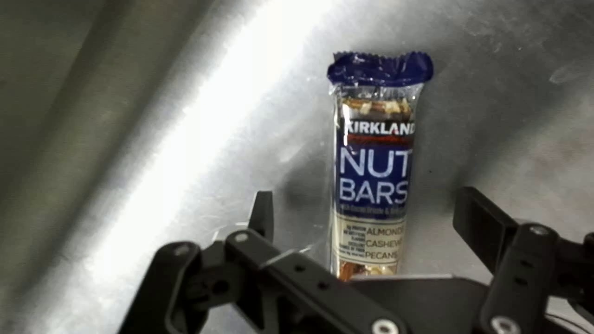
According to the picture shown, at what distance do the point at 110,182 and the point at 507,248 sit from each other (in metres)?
0.18

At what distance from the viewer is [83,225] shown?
188 mm

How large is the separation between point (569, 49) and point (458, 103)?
0.149 feet

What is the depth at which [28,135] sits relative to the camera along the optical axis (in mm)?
157

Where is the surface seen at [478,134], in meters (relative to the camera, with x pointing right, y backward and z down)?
(0.079, -0.151, -0.015)

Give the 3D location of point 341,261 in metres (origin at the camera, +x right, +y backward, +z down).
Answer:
(0.020, -0.162, 0.045)

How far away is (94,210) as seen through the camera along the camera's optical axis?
0.607ft

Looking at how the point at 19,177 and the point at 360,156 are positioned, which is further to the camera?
the point at 19,177

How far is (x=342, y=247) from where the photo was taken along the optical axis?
160 mm

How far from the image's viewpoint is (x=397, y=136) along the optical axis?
5.55 inches

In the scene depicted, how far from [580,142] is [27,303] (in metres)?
0.30

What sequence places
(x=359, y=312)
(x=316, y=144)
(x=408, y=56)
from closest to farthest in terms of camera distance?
(x=359, y=312)
(x=408, y=56)
(x=316, y=144)

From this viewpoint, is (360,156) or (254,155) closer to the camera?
(360,156)

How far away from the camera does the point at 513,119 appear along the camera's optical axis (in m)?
0.15

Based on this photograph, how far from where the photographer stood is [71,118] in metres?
0.16

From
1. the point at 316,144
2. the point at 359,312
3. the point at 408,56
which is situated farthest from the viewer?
the point at 316,144

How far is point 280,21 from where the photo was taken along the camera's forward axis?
14.9 cm

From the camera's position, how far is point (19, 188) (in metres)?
0.17

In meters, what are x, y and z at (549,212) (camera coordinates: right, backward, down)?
(0.115, -0.157, 0.021)

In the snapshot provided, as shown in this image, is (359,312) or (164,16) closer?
(359,312)

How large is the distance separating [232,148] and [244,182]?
1.8 centimetres

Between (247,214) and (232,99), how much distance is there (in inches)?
2.34

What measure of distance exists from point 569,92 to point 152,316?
173 millimetres
